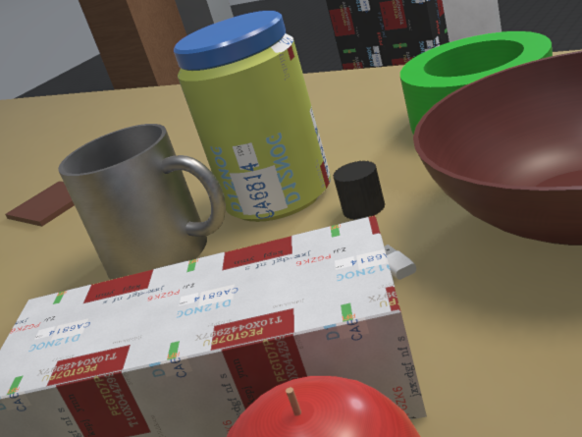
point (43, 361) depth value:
0.311 metres
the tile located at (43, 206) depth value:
0.648 metres
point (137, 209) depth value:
0.448 metres
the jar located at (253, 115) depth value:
0.460 metres
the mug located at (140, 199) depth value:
0.446 metres
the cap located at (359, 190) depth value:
0.459 metres
